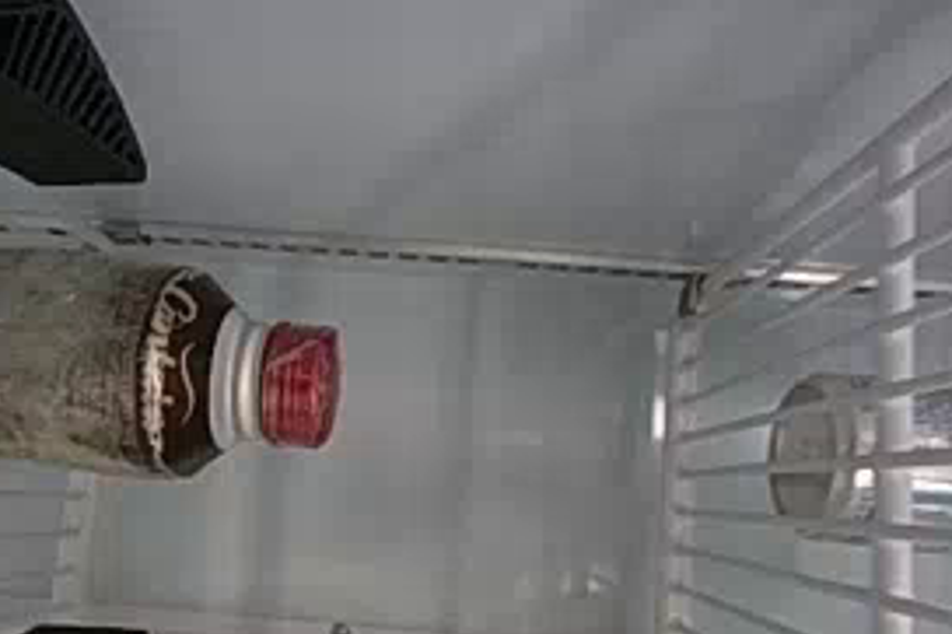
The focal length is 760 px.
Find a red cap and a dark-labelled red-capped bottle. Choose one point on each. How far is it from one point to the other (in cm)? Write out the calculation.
Red cap: at (299, 366), depth ≈ 22.0 cm
Dark-labelled red-capped bottle: at (85, 359), depth ≈ 20.4 cm
Difference across the image ≈ 5.5 cm
Depth difference = 22.0 - 20.4 = 1.6 cm
Total distance = sqrt(difference across the image^2 + depth difference^2) = sqrt(5.5^2 + 1.6^2) = 5.7 cm
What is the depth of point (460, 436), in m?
0.38
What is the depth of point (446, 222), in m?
0.32
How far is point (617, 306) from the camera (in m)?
0.38
